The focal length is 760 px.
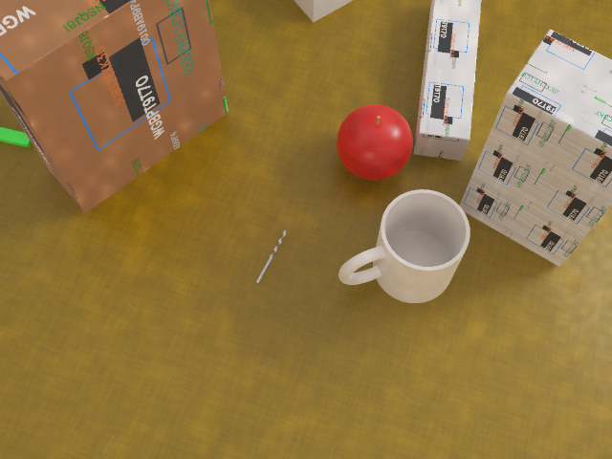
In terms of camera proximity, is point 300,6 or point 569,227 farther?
point 300,6

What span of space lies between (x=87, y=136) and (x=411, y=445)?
0.35 m

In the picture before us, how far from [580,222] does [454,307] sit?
4.96 inches

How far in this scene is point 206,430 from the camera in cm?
59.9

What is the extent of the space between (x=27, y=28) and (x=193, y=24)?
0.13 m

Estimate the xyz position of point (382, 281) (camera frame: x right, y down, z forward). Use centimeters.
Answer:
(6.5, 4.4, 63.6)

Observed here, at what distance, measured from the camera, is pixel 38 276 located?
653 millimetres

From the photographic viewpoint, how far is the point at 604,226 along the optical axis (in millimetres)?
674

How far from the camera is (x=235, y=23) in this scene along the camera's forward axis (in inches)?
30.21

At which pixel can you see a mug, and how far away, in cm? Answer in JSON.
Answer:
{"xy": [417, 241], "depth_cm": 66.3}

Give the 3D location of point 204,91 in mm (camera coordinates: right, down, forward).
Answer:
(-90, -122, 667)

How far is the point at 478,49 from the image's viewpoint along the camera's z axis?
0.75m

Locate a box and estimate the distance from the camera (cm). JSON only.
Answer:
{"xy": [448, 79], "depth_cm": 69.2}

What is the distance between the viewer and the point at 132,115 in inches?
24.38

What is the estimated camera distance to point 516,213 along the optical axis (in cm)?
62.9

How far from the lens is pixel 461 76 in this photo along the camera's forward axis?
694 millimetres

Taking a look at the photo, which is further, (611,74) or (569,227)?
(569,227)

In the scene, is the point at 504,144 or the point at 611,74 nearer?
the point at 611,74

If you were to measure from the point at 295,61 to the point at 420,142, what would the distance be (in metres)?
0.16
